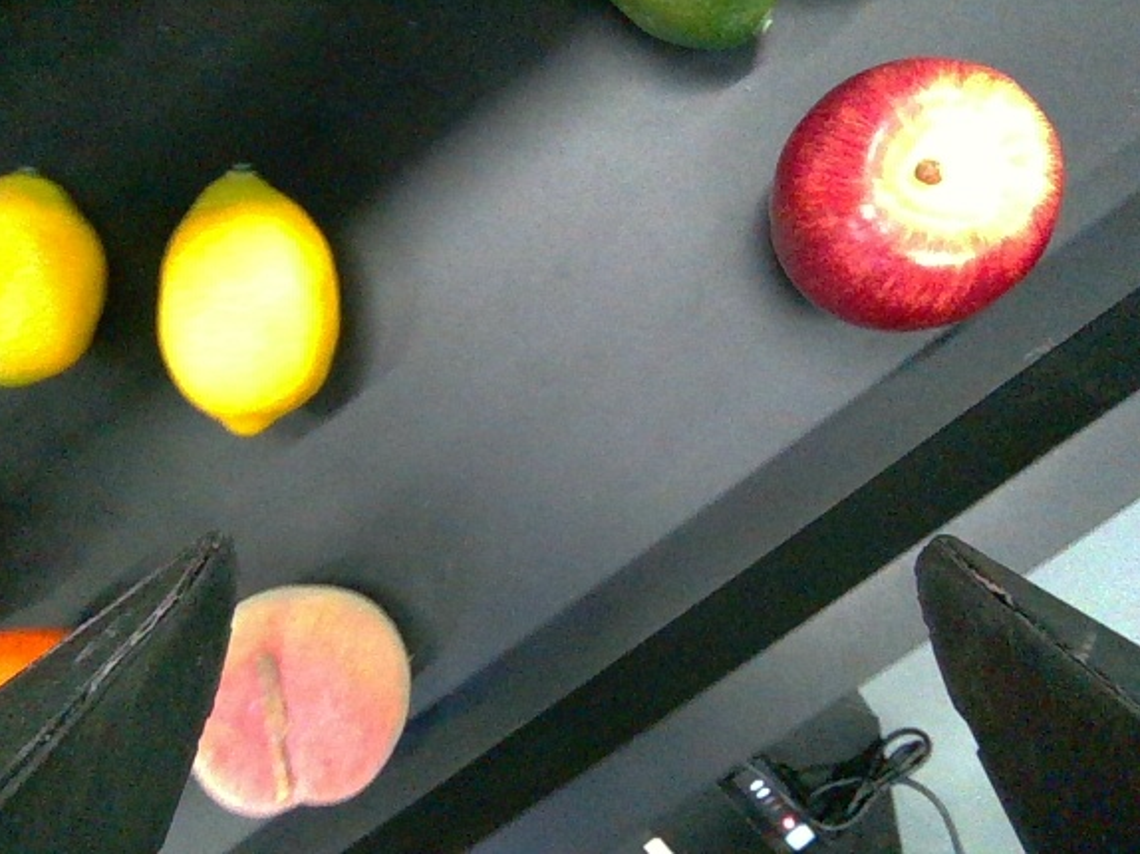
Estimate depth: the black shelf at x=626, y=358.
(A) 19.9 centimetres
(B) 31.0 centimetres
B
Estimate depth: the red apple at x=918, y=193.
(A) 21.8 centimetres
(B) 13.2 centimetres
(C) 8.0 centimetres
A
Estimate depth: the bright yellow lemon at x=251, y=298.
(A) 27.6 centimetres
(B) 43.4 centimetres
A
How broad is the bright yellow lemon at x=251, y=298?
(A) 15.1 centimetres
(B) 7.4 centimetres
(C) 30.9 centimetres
B
